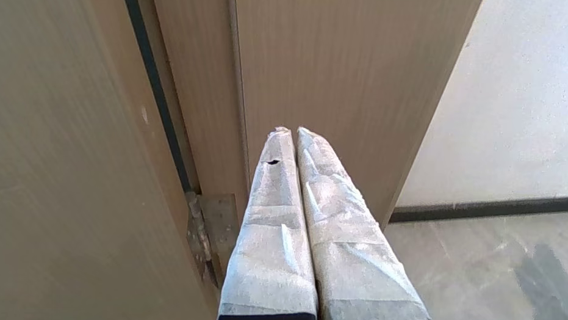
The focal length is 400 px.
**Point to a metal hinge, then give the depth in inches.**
column 212, row 229, 21.7 inches

